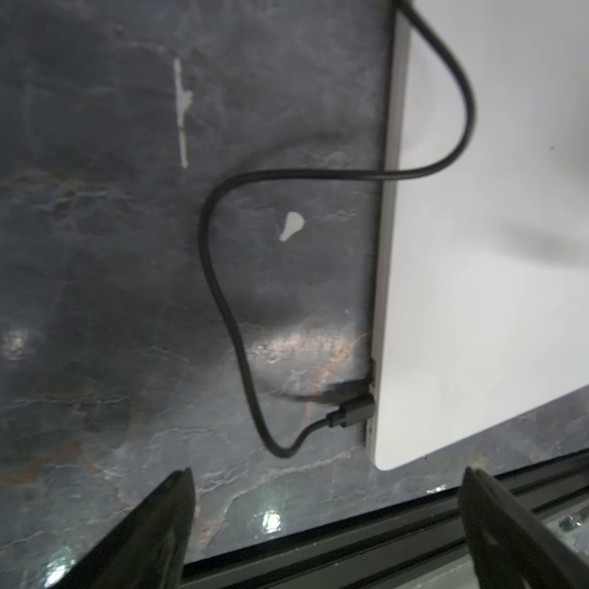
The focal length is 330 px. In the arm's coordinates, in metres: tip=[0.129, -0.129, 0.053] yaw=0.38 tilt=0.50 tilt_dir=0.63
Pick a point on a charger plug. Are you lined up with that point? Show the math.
Charger plug: at (355, 411)
Spot straight below the gripper: (270, 390)
Error right in the picture ≈ 0.035 m
Error up in the picture ≈ -0.014 m
Picture right, in the arm's axes = (cos(yaw), sin(yaw)) = (cos(0.38), sin(0.38)) = (0.929, 0.371)
Picture up, in the arm's axes = (-sin(yaw), cos(yaw)) = (-0.371, 0.929)
Move = error right * picture right + error up * picture up = 0.035 * (0.929, 0.371) + (-0.014) * (-0.371, 0.929) = (0.038, 0.000) m
Goal = tip + move = (0.129, -0.129) + (0.038, 0.000) = (0.167, -0.129) m
Length of the move = sqrt(0.038^2 + 0.000^2) = 0.038 m
Lined up (within 0.02 m)? 0.038 >= 0.02, so no
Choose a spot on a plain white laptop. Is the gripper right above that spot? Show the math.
Plain white laptop: at (520, 281)
Spot straight below the gripper: (270, 390)
Error right in the picture ≈ 0.129 m
Error up in the picture ≈ 0.030 m
Picture right, in the arm's axes = (cos(yaw), sin(yaw)) = (cos(0.38), sin(0.38)) = (0.929, 0.371)
Picture up, in the arm's axes = (-sin(yaw), cos(yaw)) = (-0.371, 0.929)
Move = error right * picture right + error up * picture up = 0.129 * (0.929, 0.371) + 0.030 * (-0.371, 0.929) = (0.109, 0.076) m
Goal = tip + move = (0.129, -0.129) + (0.109, 0.076) = (0.238, -0.053) m
Length of the move = sqrt(0.109^2 + 0.076^2) = 0.133 m
Lined up (within 0.02 m)? 0.133 >= 0.02, so no
